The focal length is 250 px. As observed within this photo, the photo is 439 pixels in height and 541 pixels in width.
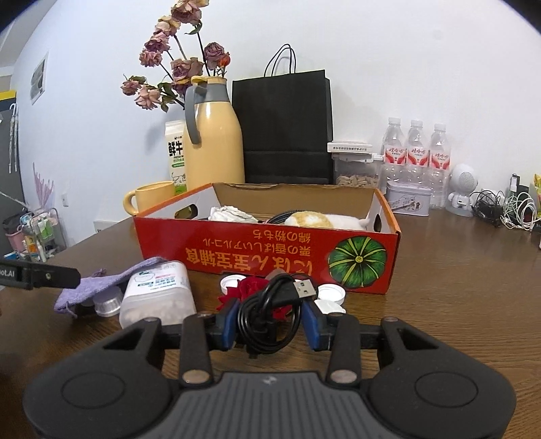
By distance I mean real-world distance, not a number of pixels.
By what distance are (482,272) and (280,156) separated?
1.634ft

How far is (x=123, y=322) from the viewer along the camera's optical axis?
0.171 metres

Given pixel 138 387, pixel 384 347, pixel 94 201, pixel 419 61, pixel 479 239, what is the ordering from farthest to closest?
pixel 94 201 → pixel 419 61 → pixel 479 239 → pixel 384 347 → pixel 138 387

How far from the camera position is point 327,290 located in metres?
0.241

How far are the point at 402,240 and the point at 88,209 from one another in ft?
4.832

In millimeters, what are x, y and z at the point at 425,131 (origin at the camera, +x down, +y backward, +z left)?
(-298, -528, -414)

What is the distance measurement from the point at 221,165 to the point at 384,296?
0.411m

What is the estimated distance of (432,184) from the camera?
0.532 m

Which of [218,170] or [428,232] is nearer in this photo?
[428,232]

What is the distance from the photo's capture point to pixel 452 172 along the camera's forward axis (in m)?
0.507

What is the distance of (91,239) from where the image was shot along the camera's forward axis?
446 millimetres

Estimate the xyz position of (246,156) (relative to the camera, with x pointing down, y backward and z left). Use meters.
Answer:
(-0.224, -0.619, 0.063)

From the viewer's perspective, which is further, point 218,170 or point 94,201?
point 94,201

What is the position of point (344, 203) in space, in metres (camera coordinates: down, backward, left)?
(-0.072, -0.440, -0.133)

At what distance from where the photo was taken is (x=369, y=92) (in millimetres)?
543

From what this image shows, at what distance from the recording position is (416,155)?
522 millimetres

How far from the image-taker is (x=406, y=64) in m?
0.468

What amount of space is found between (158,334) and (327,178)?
0.545m

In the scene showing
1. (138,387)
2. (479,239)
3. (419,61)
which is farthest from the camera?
(419,61)

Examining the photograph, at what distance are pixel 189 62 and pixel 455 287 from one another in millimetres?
688

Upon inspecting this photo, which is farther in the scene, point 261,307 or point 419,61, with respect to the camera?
point 419,61

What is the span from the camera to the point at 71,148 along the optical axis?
102.2 cm

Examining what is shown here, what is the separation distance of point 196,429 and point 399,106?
727 mm
